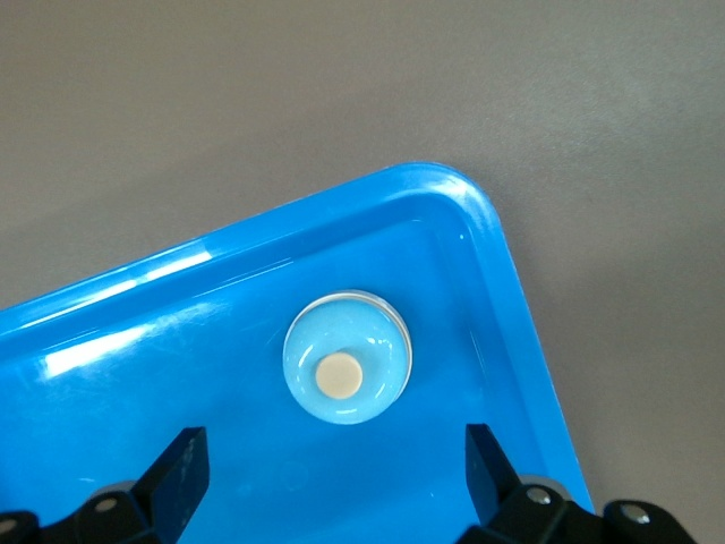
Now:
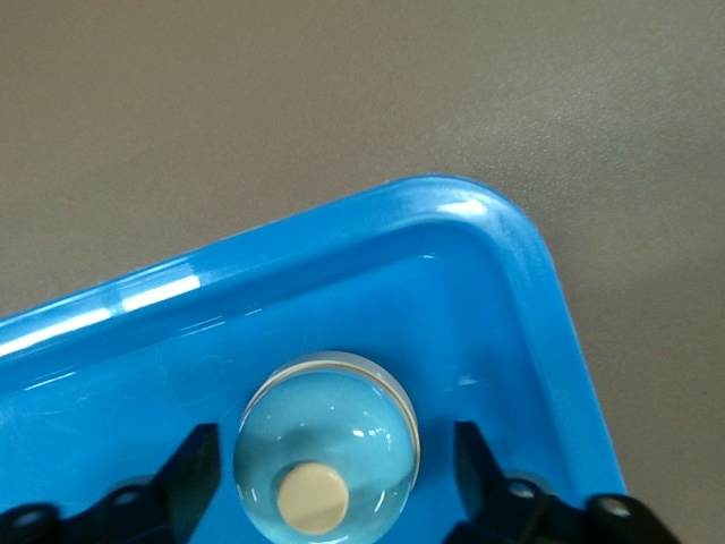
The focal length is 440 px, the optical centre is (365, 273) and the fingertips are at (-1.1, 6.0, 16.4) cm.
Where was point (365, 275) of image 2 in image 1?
[372, 236]
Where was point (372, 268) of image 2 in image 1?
[377, 230]
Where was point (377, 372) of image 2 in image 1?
[383, 303]
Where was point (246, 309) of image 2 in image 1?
[283, 261]
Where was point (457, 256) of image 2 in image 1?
[438, 221]
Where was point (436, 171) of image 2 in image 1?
[423, 159]
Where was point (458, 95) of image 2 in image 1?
[439, 103]
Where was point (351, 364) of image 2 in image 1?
[364, 296]
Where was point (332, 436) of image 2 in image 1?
[351, 339]
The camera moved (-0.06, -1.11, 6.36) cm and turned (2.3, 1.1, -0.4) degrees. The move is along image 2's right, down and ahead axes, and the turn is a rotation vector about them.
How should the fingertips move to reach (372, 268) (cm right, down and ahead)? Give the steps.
Match in image 1: (377, 230)
Lens distortion: small
With the camera's turn undone = (377, 230) rotated by (-2.3, -1.1, 0.4) degrees = (369, 248)
Parallax in y = 248 − 268 = -20 px
Pixels from centre = 248 − 273 = -25 px
Depth = (focal length × move down − pixels from centre × move ahead) ÷ parallax = (440 × (-1.11) − (-25) × 6.36) ÷ (-20) = (-488.4 − (-159)) ÷ (-20) = -329.4 ÷ (-20) = 16.5 cm
Right of the camera = (x − centre x) × depth ÷ focal length = (372 − 365) × 16.5 ÷ 440 = 0.3 cm
Down from the camera = (y − centre y) × depth ÷ focal length = (268 − 273) × 16.5 ÷ 440 = -0.2 cm
From the fingertips = (right, down, depth) − fingertips = (0.3, -0.2, 16.5) − (-1.1, 6.0, 16.4) = (1.4, -6.2, 0.1) cm
If I closed now, would that point be between the fingertips? no
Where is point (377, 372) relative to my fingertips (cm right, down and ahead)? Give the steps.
Match in image 1: (383, 303)
Lens distortion: small
With the camera's turn undone = (383, 303) rotated by (-2.3, -1.1, 0.4) degrees = (374, 321)
Parallax in y = 321 − 372 = -51 px
Pixels from centre = 321 − 273 = 48 px
Depth = (focal length × move down − pixels from centre × move ahead) ÷ parallax = (440 × (-1.11) − 48 × 6.36) ÷ (-51) = (-488.4 − 305.28) ÷ (-51) = -793.68 ÷ (-51) = 15.6 cm
Right of the camera = (x − centre x) × depth ÷ focal length = (377 − 365) × 15.6 ÷ 440 = 0.4 cm
Down from the camera = (y − centre y) × depth ÷ focal length = (372 − 273) × 15.6 ÷ 440 = 3.5 cm
From the fingertips = (right, down, depth) − fingertips = (0.4, 3.5, 15.6) − (-1.1, 6.0, 16.4) = (1.5, -2.5, -0.8) cm
If I closed now, would that point be between the fingertips? no
